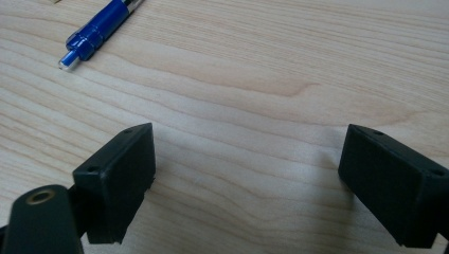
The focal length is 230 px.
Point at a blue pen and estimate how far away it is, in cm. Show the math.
Pixel: (89, 37)
Edges: (89, 22), (105, 38)
Size in pixels = sqrt((105 - 89)**2 + (38 - 22)**2) = 23 px
Real size ~ 1.3 cm
Distance from the camera = focal length * real size / size in pixels = 230 * 1.3 / 23 = 13.0 cm
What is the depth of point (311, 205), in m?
0.097
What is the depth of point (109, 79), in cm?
12.5
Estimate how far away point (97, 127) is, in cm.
11.2
